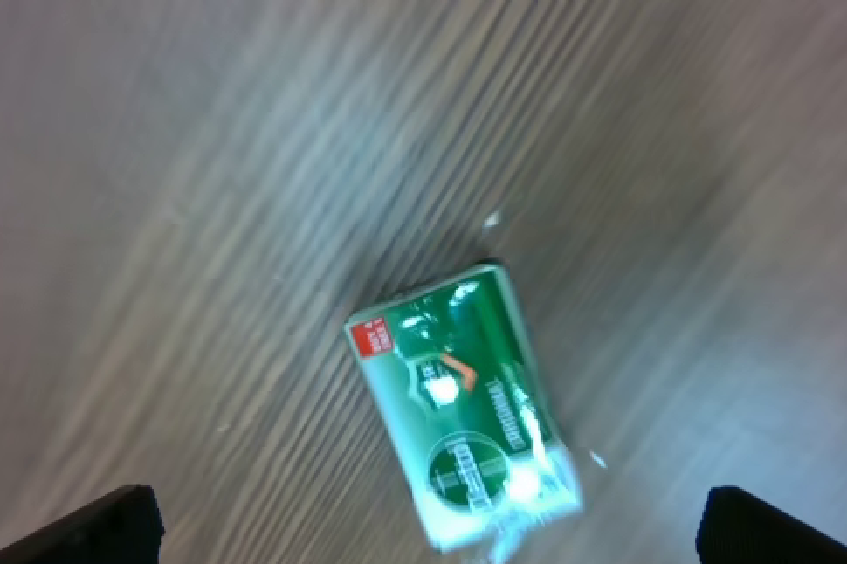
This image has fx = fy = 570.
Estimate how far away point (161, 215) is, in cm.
20.7
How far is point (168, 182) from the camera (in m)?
0.204
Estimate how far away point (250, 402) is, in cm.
22.0
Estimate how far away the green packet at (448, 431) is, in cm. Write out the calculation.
Real span ≈ 5.2 cm
Opposite edges: (397, 451), (543, 395)
Apparent span = √((543 - 397)² + (451 - 395)²) = 156 px
Depth = focal length × real span / apparent span = 570 × 5.2 / 156 = 19.0 cm
